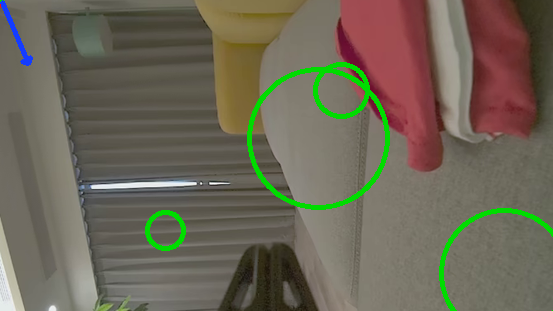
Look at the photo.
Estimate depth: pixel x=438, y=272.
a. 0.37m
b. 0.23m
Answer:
b. 0.23m
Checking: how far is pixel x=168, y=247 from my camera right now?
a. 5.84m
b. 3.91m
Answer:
b. 3.91m
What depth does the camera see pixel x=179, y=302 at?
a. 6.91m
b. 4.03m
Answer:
b. 4.03m
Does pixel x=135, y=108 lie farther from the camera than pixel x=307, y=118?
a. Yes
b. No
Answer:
a. Yes
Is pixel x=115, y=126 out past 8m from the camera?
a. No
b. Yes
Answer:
a. No
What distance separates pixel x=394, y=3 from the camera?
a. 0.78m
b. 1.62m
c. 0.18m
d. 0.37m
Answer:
c. 0.18m
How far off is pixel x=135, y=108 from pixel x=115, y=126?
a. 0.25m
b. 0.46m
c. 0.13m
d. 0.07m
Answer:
a. 0.25m
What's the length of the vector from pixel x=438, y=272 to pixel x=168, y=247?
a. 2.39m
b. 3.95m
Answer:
b. 3.95m
